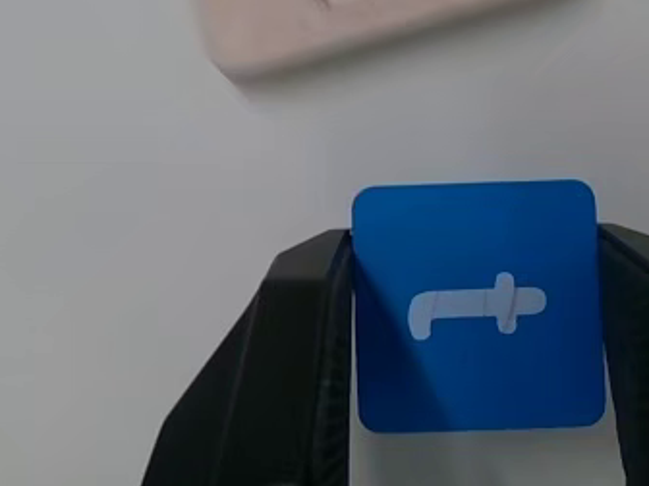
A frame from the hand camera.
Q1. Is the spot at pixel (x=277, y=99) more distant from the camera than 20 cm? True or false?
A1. false

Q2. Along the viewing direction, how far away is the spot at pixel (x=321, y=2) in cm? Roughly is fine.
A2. 12

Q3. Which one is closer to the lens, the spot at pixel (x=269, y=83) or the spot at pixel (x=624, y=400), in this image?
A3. spot at pixel (x=624, y=400)

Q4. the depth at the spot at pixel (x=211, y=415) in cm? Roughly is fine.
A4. 7

